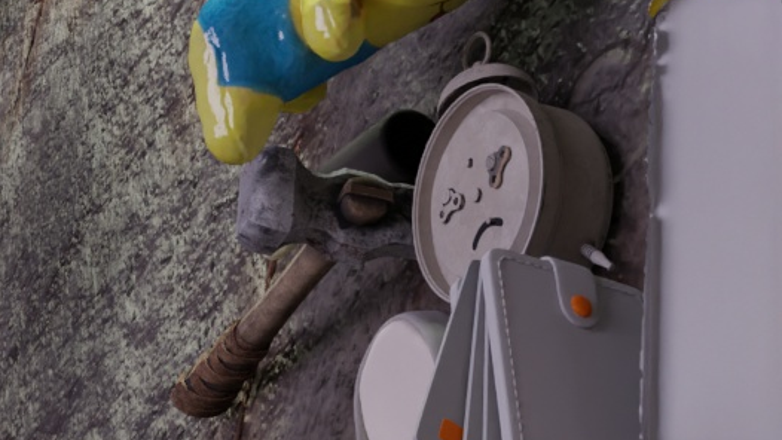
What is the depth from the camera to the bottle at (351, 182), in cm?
83.2
